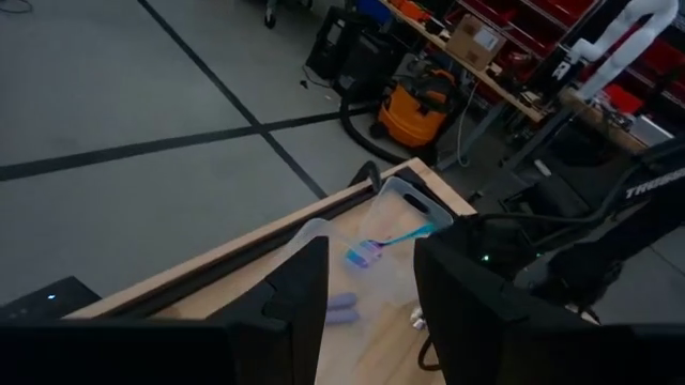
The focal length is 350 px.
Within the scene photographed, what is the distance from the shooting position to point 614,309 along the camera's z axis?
2550 millimetres

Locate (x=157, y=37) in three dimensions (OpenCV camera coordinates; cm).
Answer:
(-125.0, -105.7, 229.9)

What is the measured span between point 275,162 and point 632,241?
1715 mm

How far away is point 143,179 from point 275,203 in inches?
23.50

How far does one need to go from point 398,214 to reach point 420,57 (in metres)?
2.677

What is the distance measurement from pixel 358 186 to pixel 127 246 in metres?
1.034

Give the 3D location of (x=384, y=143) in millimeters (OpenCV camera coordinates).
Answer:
(313, -404, 2704)

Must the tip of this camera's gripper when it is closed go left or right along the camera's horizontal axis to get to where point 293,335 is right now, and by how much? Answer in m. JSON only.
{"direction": "left", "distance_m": 0.019}

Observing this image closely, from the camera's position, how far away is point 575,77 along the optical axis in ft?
6.877

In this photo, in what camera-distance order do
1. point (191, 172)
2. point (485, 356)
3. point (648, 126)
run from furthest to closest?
point (648, 126)
point (191, 172)
point (485, 356)

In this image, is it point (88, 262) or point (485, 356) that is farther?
point (88, 262)

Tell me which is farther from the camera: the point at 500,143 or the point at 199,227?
the point at 500,143

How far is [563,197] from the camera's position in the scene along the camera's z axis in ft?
1.286

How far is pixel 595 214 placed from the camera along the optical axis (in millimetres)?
374

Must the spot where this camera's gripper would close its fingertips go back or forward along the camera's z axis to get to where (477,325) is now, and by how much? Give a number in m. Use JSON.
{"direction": "back", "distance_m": 0.042}

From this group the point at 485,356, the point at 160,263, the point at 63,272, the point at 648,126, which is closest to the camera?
the point at 485,356

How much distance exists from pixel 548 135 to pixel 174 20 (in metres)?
2.786

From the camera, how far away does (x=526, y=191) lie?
0.426m

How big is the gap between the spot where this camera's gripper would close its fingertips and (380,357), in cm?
39.4

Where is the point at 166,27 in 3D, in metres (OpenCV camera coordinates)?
(-1.262, -1.195, 2.433)

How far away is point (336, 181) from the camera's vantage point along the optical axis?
2.133 m

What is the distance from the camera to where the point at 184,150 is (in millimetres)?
1722

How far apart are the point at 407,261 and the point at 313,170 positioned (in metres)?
1.550

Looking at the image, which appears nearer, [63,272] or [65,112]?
[63,272]

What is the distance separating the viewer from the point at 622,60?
1.897 meters

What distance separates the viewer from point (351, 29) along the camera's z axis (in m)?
2.793

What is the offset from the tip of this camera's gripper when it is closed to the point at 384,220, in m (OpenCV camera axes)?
(0.065, 0.028, 0.538)
